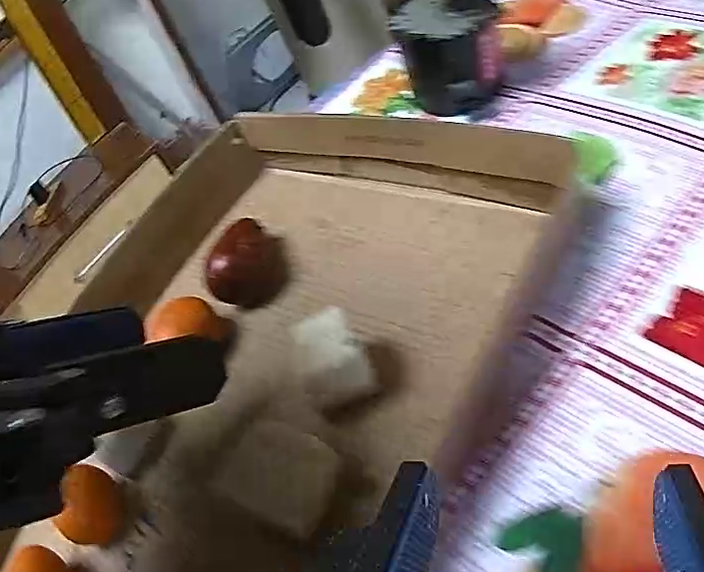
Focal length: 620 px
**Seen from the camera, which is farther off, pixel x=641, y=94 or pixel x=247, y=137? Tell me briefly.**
Pixel x=247, y=137, by depth.

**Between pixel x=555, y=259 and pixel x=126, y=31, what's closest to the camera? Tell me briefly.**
Pixel x=555, y=259 is nearer.

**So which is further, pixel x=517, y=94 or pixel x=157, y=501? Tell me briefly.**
Pixel x=517, y=94 is deeper.

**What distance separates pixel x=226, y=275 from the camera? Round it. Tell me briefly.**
About 27 cm from the camera.

